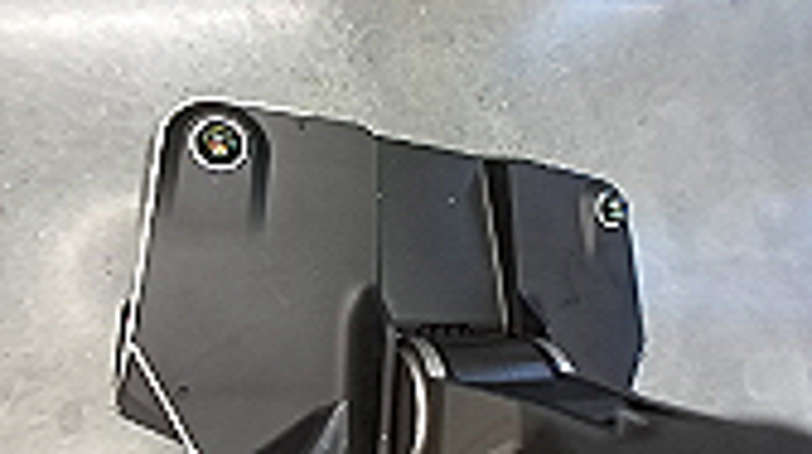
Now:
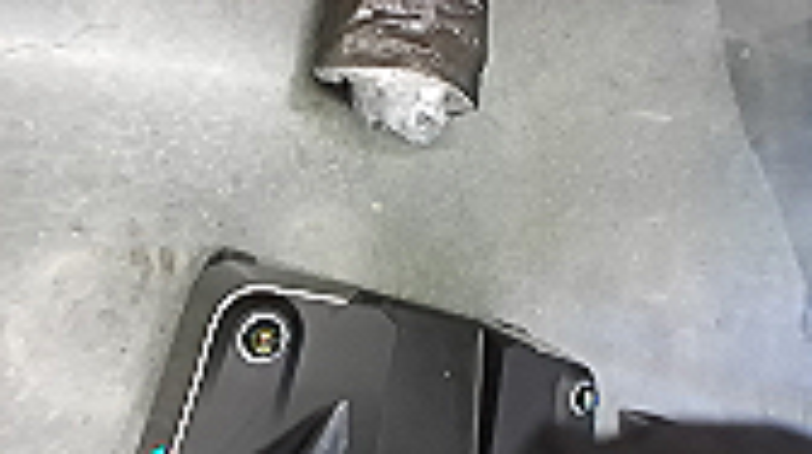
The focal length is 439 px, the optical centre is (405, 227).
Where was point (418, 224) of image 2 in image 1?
[400, 97]
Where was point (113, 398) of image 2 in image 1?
[109, 306]
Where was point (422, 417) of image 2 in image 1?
[430, 243]
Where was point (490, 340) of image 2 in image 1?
[493, 165]
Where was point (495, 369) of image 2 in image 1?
[503, 189]
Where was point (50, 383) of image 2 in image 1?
[39, 297]
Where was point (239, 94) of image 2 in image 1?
out of view
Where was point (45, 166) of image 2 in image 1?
out of view
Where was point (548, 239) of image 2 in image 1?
[548, 102]
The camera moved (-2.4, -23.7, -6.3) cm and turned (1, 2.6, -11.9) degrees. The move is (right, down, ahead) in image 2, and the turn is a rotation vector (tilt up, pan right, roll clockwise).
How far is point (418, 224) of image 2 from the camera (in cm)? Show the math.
Match in image 1: (400, 97)
Lens distortion: small
With the camera's turn undone = (400, 97) rotated by (-1, -2.6, 11.9) degrees = (406, 105)
Parallax in y = 105 − 224 = -119 px
Pixels from centre = 105 − 227 = -122 px
Depth = (focal length × move down − pixels from centre × move ahead) ÷ parallax = (439 × (-23.7) − (-122) × (-6.3)) ÷ (-119) = (-10404.3 − 768.6) ÷ (-119) = -11172.9 ÷ (-119) = 93.9 cm
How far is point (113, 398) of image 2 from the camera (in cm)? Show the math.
Match in image 1: (109, 306)
Lens distortion: small
With the camera's turn undone = (109, 306) rotated by (-1, -2.6, 11.9) degrees = (67, 249)
Parallax in y = 249 − 398 = -149 px
Pixels from centre = 249 − 227 = 22 px
Depth = (focal length × move down − pixels from centre × move ahead) ÷ parallax = (439 × (-23.7) − 22 × (-6.3)) ÷ (-149) = (-10404.3 − (-138.6)) ÷ (-149) = -10265.7 ÷ (-149) = 68.9 cm
